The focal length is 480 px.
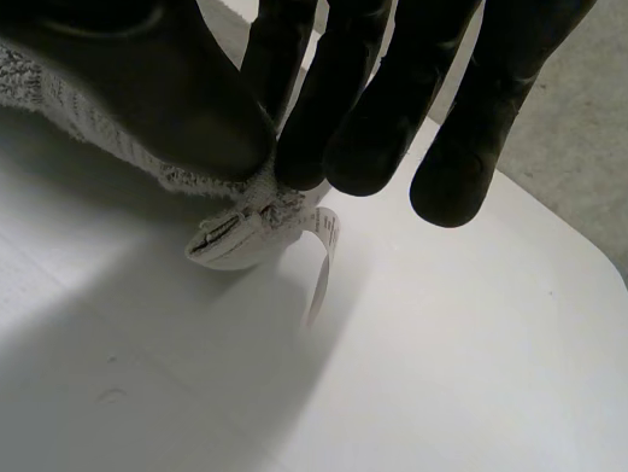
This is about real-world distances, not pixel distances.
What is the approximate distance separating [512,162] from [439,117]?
11.2cm

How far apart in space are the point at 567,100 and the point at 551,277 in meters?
0.246

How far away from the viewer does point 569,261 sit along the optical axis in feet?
1.729

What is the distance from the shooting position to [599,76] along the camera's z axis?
55.3cm

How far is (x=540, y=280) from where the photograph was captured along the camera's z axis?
1.439ft

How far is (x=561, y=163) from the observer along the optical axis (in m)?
0.608

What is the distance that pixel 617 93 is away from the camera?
55.4 centimetres

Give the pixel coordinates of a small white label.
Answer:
(238, 239)

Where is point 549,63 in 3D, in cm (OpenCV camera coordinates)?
(27.7, -20.4, 56.3)

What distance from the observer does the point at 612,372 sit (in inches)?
15.11

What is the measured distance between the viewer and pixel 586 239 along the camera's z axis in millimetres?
627

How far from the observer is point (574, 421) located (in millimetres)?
300

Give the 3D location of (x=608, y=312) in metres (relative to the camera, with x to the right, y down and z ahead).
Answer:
(0.291, 0.075, 0.480)

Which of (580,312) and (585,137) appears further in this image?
(585,137)

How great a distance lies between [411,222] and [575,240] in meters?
0.336

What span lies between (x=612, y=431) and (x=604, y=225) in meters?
0.380
